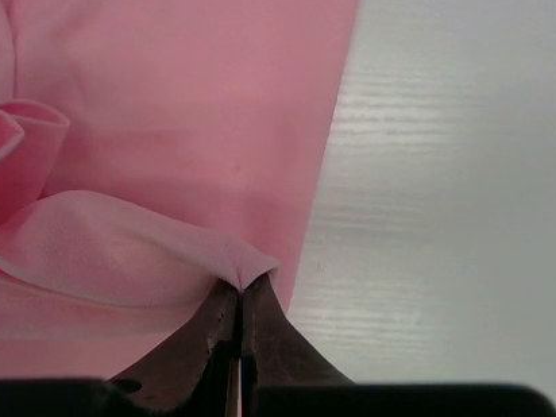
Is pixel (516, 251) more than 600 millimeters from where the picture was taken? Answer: No
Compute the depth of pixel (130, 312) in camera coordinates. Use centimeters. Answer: About 15.4 centimeters
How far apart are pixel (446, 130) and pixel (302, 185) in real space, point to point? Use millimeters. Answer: About 67 millimeters
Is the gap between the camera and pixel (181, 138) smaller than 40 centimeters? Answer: Yes
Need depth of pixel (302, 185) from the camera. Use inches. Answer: About 8.8 inches
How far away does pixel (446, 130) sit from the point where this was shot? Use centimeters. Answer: About 23.2 centimeters
